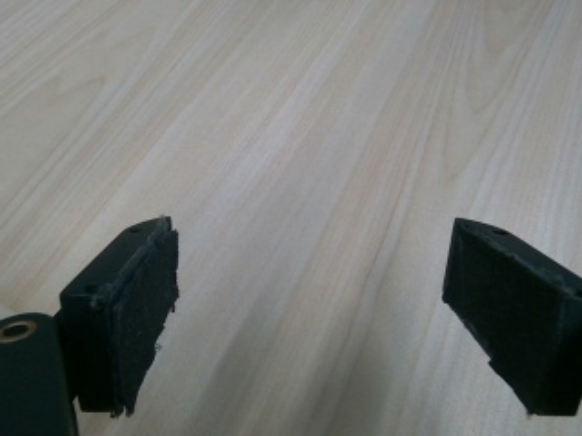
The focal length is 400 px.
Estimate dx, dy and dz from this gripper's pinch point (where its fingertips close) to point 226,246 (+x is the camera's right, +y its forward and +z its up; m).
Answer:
(-0.030, 0.033, -0.003)

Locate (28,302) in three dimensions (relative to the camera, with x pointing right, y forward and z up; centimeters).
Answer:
(-9.3, 13.6, -3.0)

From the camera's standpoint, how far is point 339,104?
181mm

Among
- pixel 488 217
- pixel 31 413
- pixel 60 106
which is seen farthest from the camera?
pixel 60 106

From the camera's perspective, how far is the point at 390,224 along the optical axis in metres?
0.15

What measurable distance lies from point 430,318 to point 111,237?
0.392ft

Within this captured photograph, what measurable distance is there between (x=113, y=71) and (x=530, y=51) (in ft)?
0.68

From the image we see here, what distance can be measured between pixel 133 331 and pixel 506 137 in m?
0.17

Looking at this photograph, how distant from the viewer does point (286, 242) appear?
0.15 meters

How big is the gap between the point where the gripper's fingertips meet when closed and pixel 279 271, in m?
0.03

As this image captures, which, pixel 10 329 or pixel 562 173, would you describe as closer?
pixel 10 329

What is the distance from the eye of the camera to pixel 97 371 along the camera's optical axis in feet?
0.21

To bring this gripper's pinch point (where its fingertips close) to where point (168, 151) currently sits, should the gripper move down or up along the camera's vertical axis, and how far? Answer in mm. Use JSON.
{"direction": "up", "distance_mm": 36}

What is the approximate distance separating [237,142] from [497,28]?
0.15 meters

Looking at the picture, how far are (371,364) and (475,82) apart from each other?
0.14 metres

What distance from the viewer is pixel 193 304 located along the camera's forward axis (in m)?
0.14

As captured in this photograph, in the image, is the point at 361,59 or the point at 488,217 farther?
the point at 361,59

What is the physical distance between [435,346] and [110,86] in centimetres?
18.0

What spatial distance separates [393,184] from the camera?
161 mm

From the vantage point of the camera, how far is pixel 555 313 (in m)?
0.07

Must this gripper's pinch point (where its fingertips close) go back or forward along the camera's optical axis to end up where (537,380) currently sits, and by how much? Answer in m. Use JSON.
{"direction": "back", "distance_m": 0.043}

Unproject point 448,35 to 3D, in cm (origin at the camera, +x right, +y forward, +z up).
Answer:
(8.1, 20.5, 9.4)

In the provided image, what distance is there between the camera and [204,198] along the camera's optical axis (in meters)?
0.16

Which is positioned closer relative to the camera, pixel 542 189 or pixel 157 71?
pixel 542 189

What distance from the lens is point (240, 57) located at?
196 mm

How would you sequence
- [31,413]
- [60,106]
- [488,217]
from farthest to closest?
1. [60,106]
2. [488,217]
3. [31,413]

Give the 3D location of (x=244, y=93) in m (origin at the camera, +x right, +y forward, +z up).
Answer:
(-0.022, 0.185, 0.058)
